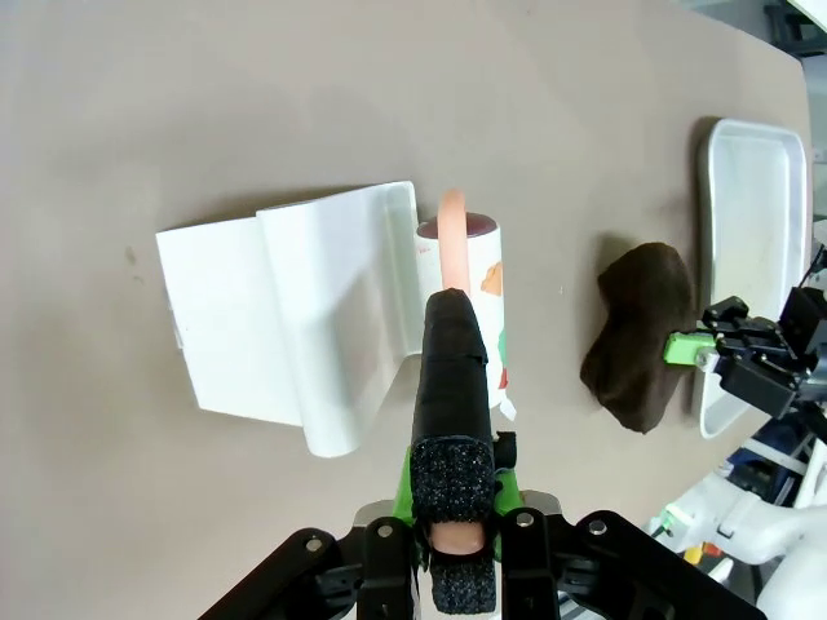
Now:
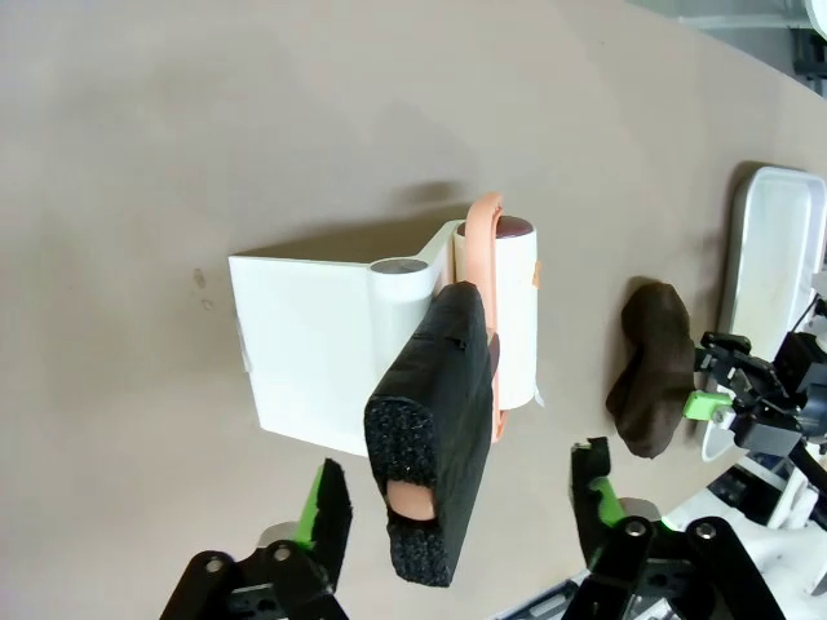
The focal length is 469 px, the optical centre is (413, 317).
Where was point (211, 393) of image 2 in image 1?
[149, 372]
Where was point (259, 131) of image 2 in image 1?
[177, 113]
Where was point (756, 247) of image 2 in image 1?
[731, 206]
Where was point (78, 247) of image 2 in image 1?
[22, 234]
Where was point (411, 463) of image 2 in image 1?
moved
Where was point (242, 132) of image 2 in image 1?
[162, 116]
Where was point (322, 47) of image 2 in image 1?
[232, 32]
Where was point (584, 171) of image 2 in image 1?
[518, 129]
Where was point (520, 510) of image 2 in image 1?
hidden
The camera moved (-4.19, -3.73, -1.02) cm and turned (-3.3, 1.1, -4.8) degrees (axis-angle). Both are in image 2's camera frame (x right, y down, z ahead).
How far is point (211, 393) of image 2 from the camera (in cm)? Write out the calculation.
In image 1: (149, 372)
Lens distortion: too large to triangulate
Depth by eye: about 24.4 cm
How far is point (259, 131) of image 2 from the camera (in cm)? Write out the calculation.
In image 1: (177, 113)
Lens distortion: too large to triangulate
Depth by eye: about 21.0 cm
